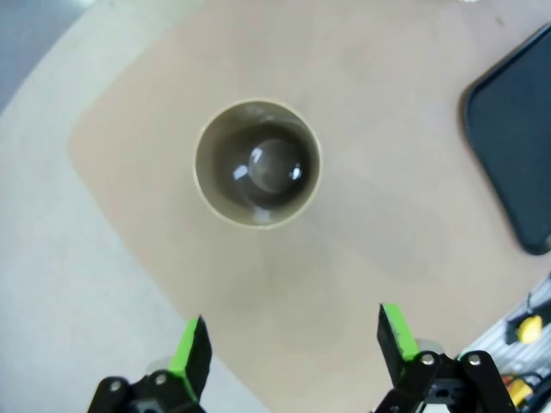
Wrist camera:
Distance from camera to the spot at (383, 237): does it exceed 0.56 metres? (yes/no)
no
